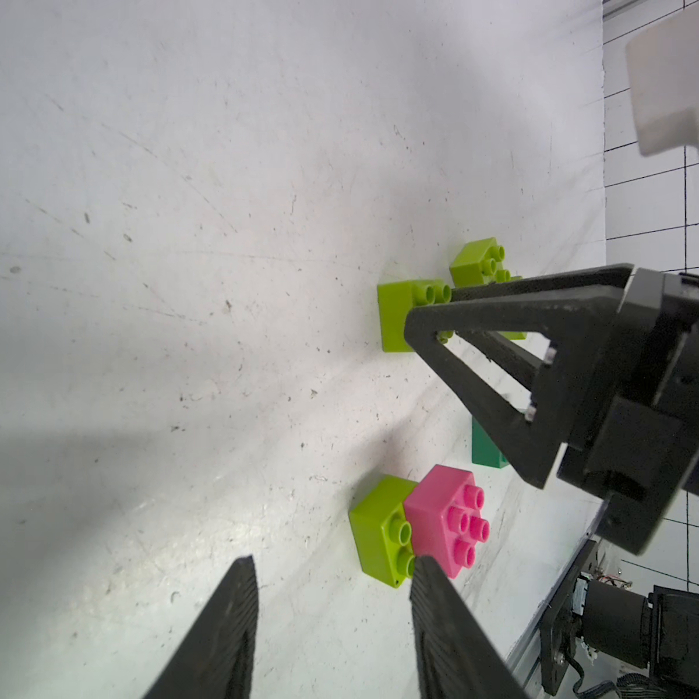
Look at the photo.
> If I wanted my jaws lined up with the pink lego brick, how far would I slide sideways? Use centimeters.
5.1 centimetres to the right.
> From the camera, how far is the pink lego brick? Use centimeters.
About 16.4 centimetres.
